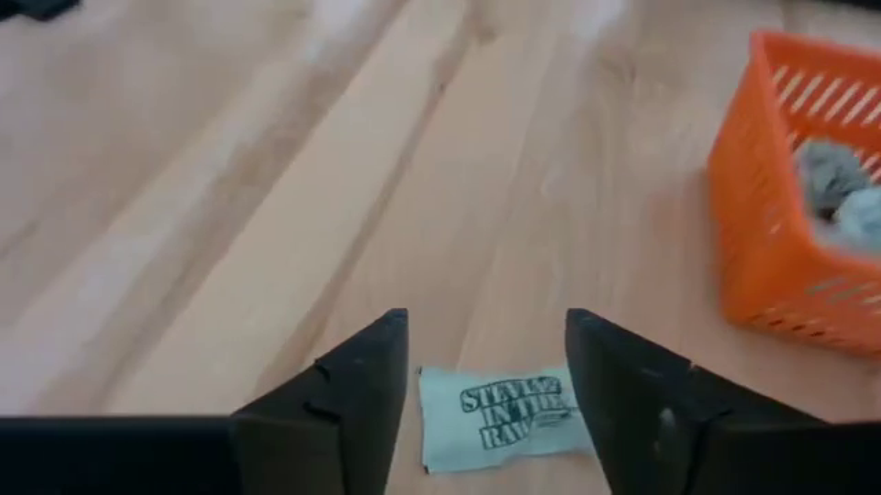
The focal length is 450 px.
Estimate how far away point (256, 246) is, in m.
0.166
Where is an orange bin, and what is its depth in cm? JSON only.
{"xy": [800, 286], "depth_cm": 13.0}
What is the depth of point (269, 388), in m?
0.137
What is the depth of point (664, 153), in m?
0.212
